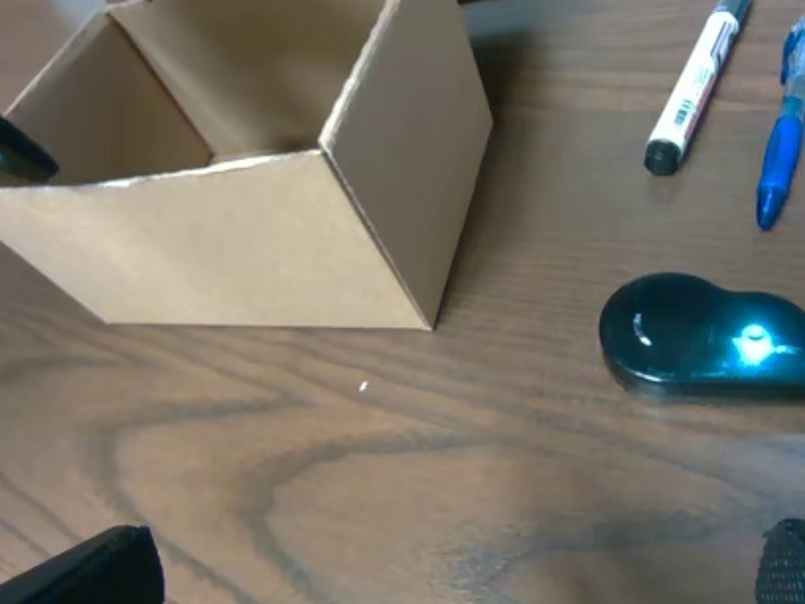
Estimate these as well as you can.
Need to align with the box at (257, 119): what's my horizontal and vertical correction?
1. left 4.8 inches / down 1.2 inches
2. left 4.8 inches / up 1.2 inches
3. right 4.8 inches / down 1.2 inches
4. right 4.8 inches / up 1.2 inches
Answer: 2. left 4.8 inches / up 1.2 inches
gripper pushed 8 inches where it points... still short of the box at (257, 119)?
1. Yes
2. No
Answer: 1. Yes
